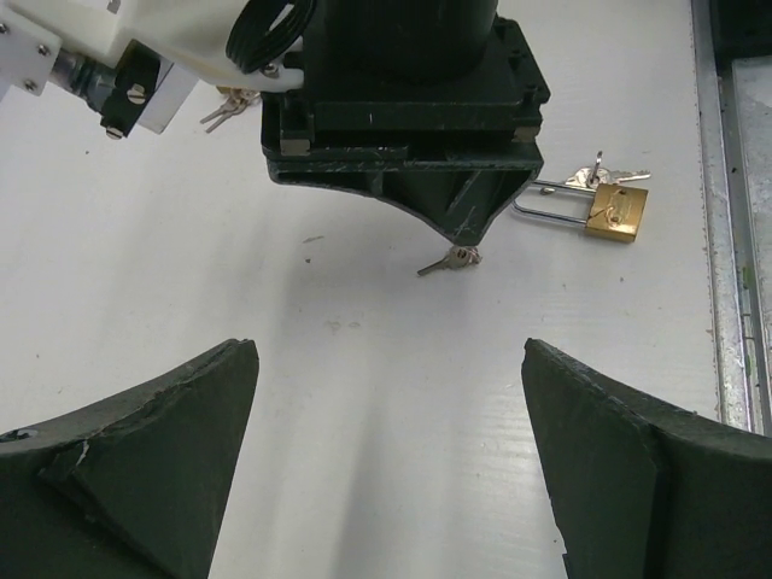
1. Tell me whether the brass padlock seen at (618, 208) is left or right of the end effector.
Right
2. Tell me how far into the scene the brass padlock seen at (618, 208) sits, measured from the camera.
10.1 inches
